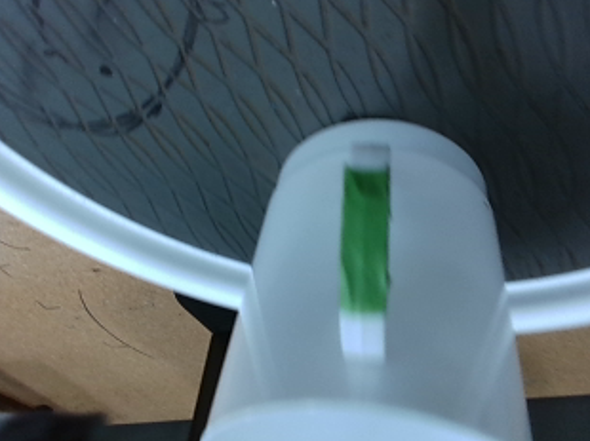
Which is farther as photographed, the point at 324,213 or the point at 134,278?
the point at 134,278

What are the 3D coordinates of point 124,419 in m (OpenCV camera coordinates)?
(-0.270, 0.315, 0.935)

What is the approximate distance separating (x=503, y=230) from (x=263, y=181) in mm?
77

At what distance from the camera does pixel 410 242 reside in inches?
5.08

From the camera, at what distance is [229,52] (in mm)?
149

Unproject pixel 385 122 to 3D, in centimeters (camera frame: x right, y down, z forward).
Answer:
(2.5, -2.7, 15.7)

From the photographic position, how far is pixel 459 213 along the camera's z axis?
0.142m

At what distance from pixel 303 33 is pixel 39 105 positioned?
8.2cm

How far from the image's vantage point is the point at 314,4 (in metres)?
0.136

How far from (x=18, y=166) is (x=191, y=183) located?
5.5 cm

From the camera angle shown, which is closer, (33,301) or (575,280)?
(575,280)

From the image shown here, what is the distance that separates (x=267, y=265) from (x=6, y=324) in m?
0.676

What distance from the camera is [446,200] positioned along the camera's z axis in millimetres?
143

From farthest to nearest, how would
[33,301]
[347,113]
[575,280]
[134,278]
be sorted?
[33,301] > [134,278] > [575,280] > [347,113]

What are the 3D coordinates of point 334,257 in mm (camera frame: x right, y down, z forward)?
(8, 8, 126)

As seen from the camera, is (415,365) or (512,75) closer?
(415,365)

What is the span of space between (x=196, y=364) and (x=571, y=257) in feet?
2.000

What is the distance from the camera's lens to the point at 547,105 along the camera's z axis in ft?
0.484

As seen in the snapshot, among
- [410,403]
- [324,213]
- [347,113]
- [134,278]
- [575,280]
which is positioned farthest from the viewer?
[134,278]

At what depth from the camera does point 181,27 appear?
0.146m

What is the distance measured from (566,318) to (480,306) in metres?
0.088

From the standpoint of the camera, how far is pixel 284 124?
0.165m

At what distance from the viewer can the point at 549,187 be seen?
167 millimetres
